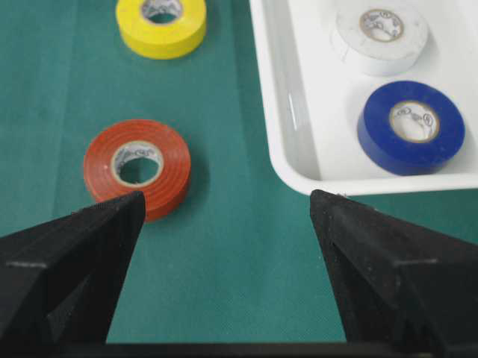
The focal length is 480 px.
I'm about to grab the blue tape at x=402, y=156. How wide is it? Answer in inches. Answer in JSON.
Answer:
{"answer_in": 2.8}
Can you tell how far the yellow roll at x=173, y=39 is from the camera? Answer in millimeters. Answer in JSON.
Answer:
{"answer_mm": 383}
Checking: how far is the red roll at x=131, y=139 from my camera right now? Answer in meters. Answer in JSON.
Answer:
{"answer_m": 0.338}
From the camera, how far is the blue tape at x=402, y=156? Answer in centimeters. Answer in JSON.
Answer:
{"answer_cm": 33.9}
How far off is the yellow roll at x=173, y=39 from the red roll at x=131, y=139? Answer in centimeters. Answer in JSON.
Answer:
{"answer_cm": 9.9}
